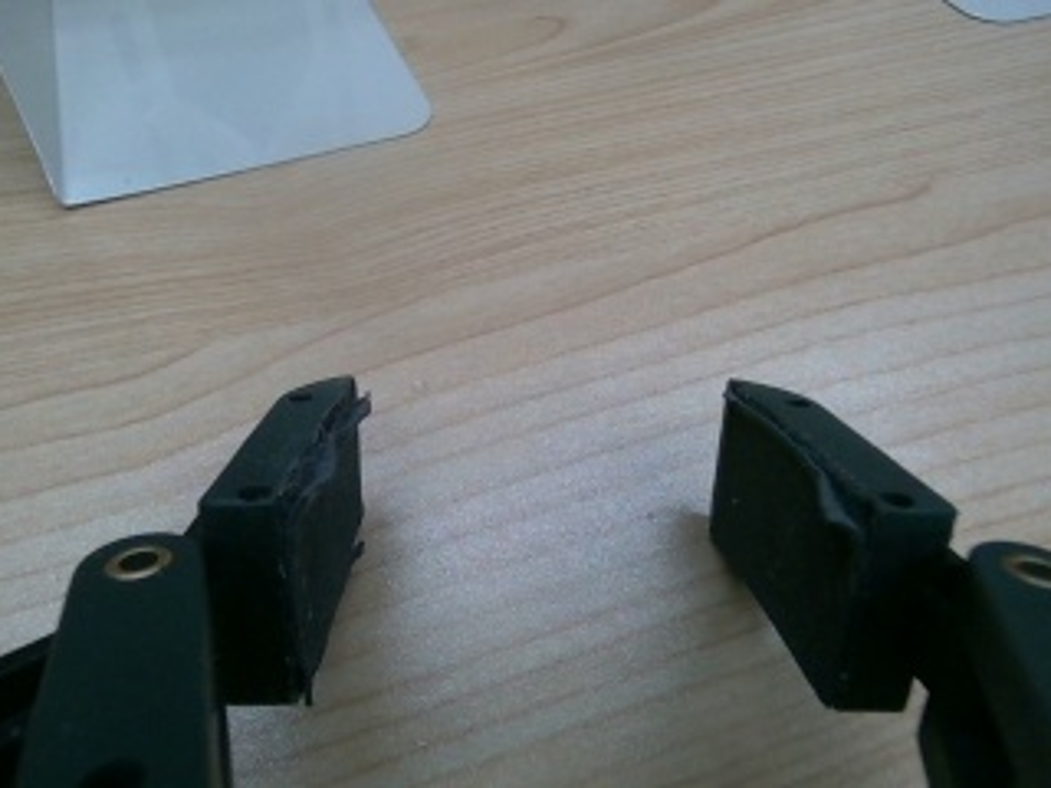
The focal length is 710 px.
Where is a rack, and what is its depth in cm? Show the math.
Position in the image: (198, 83)
Edge pixels: (14, 103), (428, 103)
Span in the image = 428 − 14 = 414 px
Physical span ≈ 9.9 cm
Distance from the camera = focal length × physical span ÷ span in the image = 710 × 9.9 ÷ 414 = 17.0 cm
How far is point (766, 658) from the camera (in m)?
0.10
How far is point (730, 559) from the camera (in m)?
0.10
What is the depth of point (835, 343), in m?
0.13
